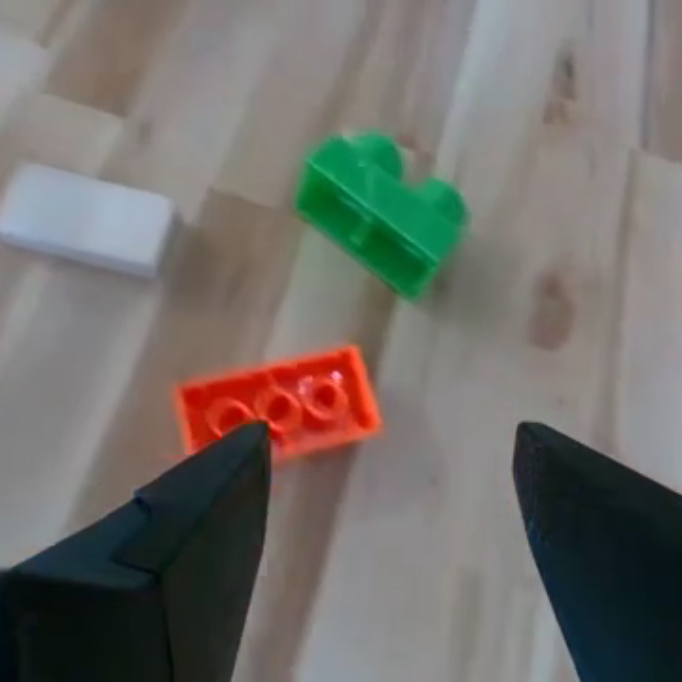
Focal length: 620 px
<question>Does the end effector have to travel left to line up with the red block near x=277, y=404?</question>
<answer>Yes.</answer>
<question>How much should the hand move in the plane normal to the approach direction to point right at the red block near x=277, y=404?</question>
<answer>To line the gripper up with the red block near x=277, y=404 in its own frame, it should move 0.034 m left and 0.035 m down.</answer>
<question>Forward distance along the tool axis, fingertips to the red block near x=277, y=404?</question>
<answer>Depth-wise, along the approach, the red block near x=277, y=404 lies in front of the fingers by 0.094 m.</answer>
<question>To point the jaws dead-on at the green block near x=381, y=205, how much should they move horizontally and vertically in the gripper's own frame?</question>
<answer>The alignment correction needed for the green block near x=381, y=205 in the gripper's own frame is 0.002 m right and 0.027 m up.</answer>
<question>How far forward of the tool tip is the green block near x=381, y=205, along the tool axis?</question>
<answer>The forward offset of the green block near x=381, y=205 from the gripper's fingertips along the tool axis is 0.134 m.</answer>
